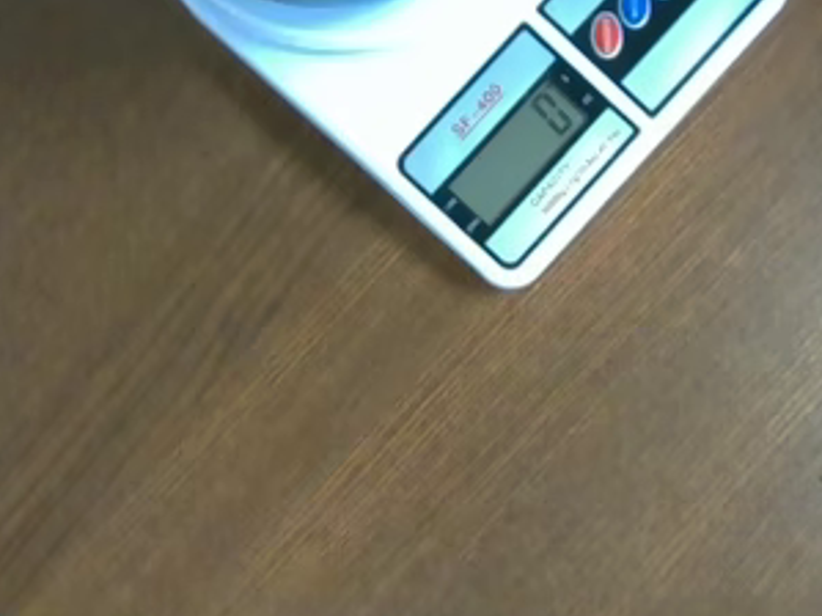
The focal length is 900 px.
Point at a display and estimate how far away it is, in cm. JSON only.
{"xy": [548, 122], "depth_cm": 31.0}
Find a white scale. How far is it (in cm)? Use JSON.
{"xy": [498, 83], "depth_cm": 30.9}
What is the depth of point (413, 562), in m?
0.321
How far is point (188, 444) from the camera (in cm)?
32.7
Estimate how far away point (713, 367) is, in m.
0.321
